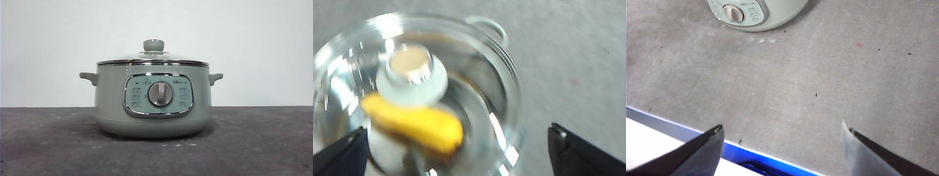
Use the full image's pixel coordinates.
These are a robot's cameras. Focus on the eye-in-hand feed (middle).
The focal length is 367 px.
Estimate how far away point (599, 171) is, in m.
0.095
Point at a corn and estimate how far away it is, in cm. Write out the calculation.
Location: (413, 121)
Opposite edges: (363, 101), (461, 141)
Size in pixels = sqrt((461 - 363)^2 + (141 - 101)^2) = 106 px
Actual size ≈ 12.8 cm
Depth = focal length * actual size / size in pixels = 367 * 12.8 / 106 = 44.3 cm
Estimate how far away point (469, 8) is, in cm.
66.4
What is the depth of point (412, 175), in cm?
44.2
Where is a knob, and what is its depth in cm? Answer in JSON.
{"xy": [410, 70], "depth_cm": 34.2}
